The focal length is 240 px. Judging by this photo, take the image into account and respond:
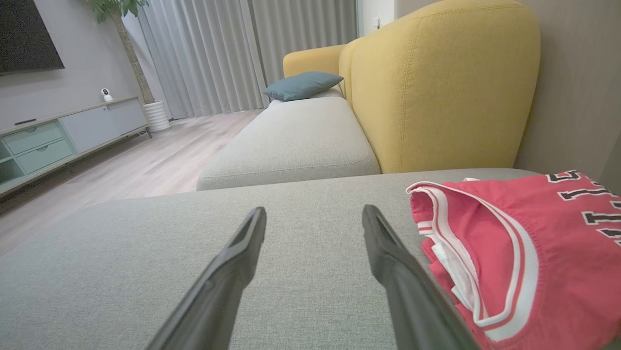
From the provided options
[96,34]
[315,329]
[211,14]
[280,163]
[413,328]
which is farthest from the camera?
[211,14]

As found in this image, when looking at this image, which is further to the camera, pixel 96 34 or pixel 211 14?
pixel 211 14

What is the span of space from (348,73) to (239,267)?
174.1 centimetres

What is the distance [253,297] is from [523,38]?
26.11 inches

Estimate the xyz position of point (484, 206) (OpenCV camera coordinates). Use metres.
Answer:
(0.178, 0.012, 0.241)

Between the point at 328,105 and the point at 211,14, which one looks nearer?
the point at 328,105

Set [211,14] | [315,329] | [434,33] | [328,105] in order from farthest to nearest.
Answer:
[211,14] → [328,105] → [434,33] → [315,329]

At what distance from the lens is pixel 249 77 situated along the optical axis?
355.4cm

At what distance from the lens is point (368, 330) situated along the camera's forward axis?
215 mm

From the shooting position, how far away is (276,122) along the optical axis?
103.8cm

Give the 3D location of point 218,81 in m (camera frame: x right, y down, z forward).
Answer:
(-1.414, -1.712, 3.612)

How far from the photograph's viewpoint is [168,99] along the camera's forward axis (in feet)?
12.390

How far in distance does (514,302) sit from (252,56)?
3970 millimetres

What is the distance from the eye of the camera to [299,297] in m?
0.250

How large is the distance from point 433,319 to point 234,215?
1.246ft

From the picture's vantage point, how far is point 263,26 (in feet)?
10.644

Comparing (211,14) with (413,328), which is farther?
(211,14)

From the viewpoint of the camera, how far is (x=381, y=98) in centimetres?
65.4

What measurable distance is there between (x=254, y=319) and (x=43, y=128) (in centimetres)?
259.2

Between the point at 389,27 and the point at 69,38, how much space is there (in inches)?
129.56

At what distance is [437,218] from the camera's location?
0.242 metres

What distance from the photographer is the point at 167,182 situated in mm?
1590

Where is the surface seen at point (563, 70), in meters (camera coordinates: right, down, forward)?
(0.497, -0.243, 0.438)
